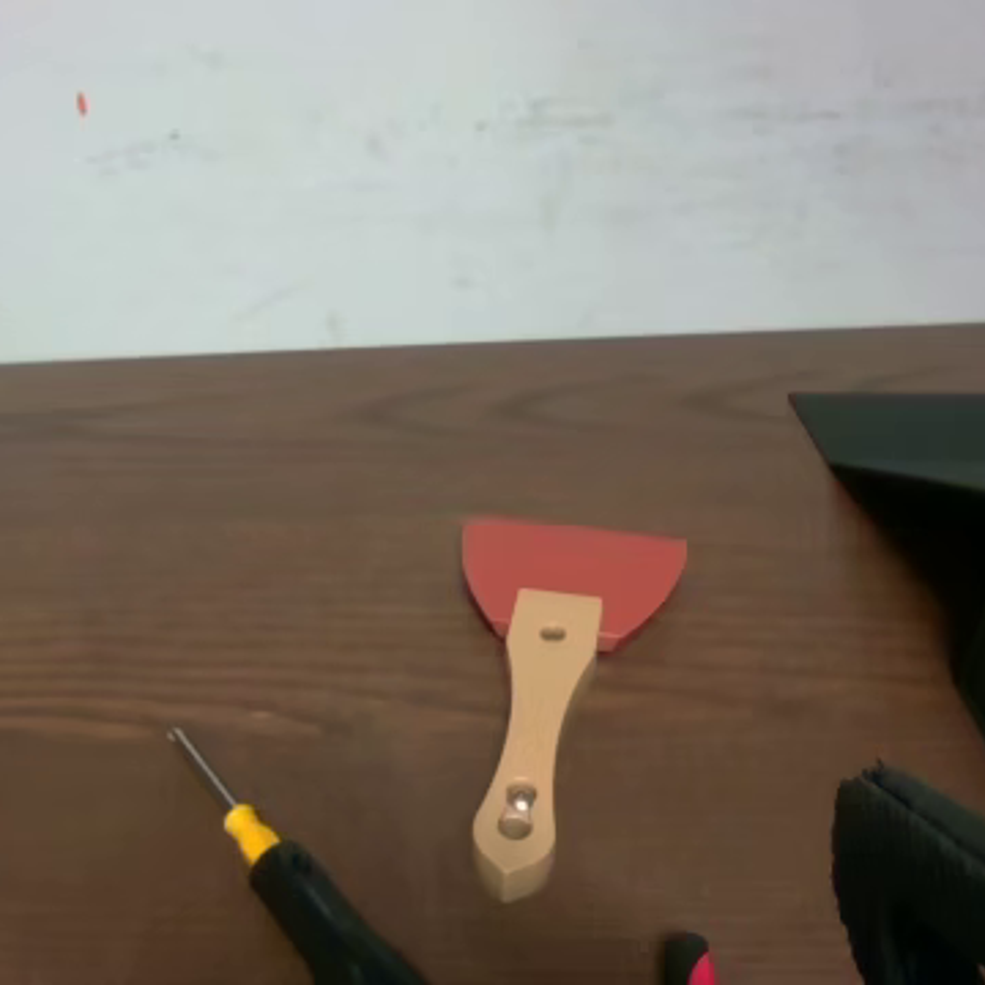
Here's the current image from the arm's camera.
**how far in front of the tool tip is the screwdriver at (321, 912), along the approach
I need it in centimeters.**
9.8 cm

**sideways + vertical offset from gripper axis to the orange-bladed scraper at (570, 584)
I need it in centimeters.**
6.6 cm to the right / 12.0 cm down

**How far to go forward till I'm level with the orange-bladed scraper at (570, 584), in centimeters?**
24.0 cm

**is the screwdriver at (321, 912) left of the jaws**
yes

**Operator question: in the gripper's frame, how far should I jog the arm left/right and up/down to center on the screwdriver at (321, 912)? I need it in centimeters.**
2.4 cm to the left / 13.9 cm down

